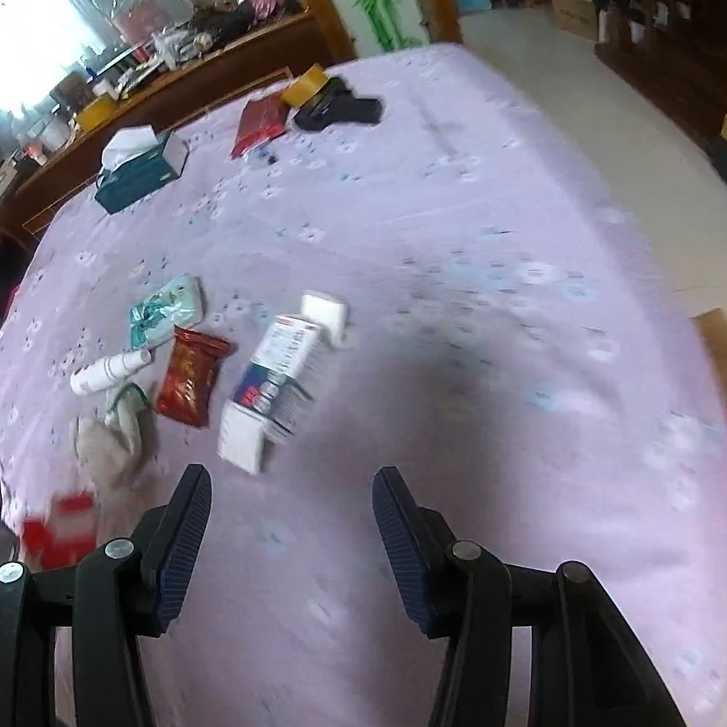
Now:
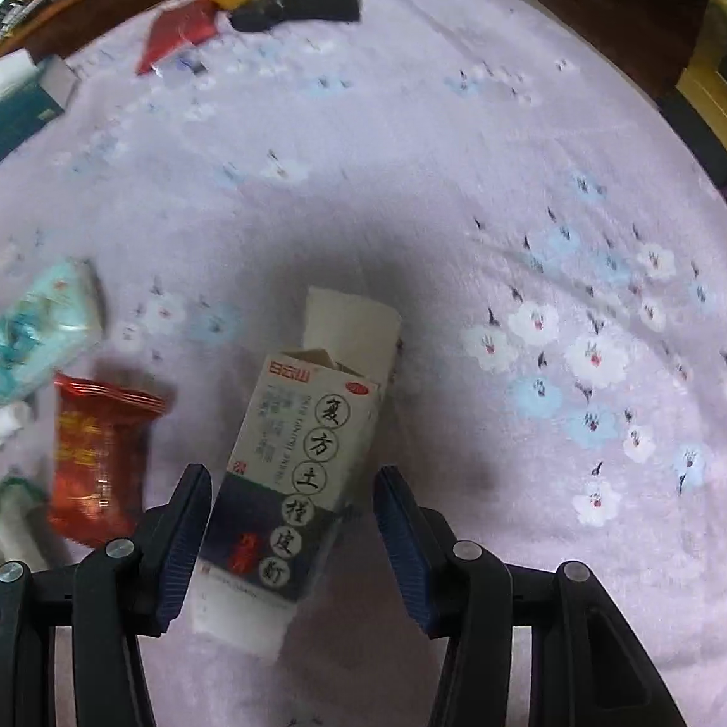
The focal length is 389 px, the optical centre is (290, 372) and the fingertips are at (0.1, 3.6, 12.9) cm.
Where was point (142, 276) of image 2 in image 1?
[228, 289]
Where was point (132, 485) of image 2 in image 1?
[207, 387]
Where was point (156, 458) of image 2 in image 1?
[223, 375]
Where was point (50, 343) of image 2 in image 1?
[171, 318]
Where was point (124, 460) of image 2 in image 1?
[206, 371]
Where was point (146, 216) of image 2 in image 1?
[232, 256]
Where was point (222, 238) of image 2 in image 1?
[273, 271]
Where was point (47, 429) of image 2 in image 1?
[160, 366]
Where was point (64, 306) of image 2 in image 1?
[182, 298]
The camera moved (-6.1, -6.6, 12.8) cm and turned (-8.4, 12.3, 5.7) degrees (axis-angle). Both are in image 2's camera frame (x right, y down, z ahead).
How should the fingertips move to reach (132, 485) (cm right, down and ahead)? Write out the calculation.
Same point in image 1: (207, 387)
Lens distortion: large, but it has little effect on this depth
With the camera's turn undone = (207, 387) rotated by (8.4, -12.3, -5.7) degrees = (113, 342)
Shift in y = 342 - 485 = -143 px
Pixels from centre = 342 - 372 = -30 px
Depth = (focal length * move down - pixels from centre * move ahead) / shift = (389 * (-6.6) - (-30) * 12.8) / (-143) = (-2567.4 - (-384)) / (-143) = -2183.4 / (-143) = 15.3 cm
Right of the camera: about -6.8 cm
Down from the camera: about 4.9 cm
From the fingertips = (right, down, depth) - fingertips = (-6.8, 4.9, 15.3) - (0.1, 3.6, 12.9) = (-6.9, 1.3, 2.4) cm
Is that point where the fingertips would close? no
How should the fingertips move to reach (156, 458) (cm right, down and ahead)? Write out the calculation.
Same point in image 1: (223, 375)
Lens distortion: small
With the camera's turn undone = (223, 375) rotated by (8.4, -12.3, -5.7) degrees = (129, 327)
Shift in y = 327 - 458 = -131 px
Pixels from centre = 327 - 372 = -45 px
Depth = (focal length * move down - pixels from centre * move ahead) / shift = (389 * (-6.6) - (-45) * 12.8) / (-131) = (-2567.4 - (-576)) / (-131) = -1991.4 / (-131) = 15.2 cm
Right of the camera: about -5.5 cm
Down from the camera: about 3.5 cm
From the fingertips = (right, down, depth) - fingertips = (-5.5, 3.5, 15.2) - (0.1, 3.6, 12.9) = (-5.6, -0.1, 2.3) cm
Is that point where the fingertips would close? no
